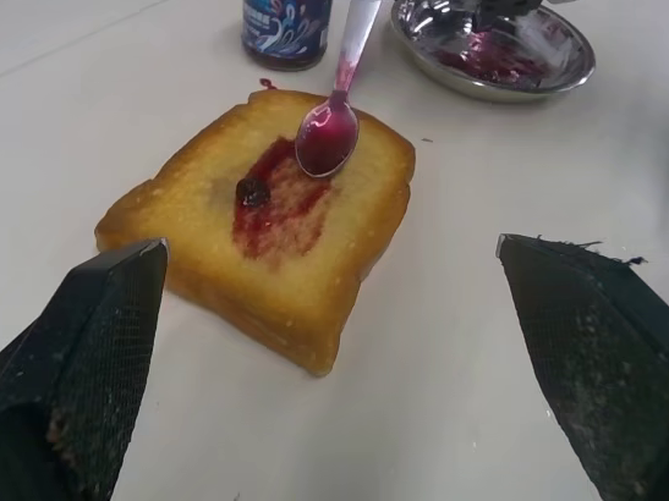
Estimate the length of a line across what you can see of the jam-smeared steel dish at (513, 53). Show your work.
True span: about 13.2 cm
Edge pixels: (391, 23), (591, 72)
Span in the image = sqrt((591 - 391)^2 + (72 - 23)^2) = 206 px
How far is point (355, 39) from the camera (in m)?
0.240
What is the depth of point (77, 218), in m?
0.224
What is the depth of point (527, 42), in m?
0.351
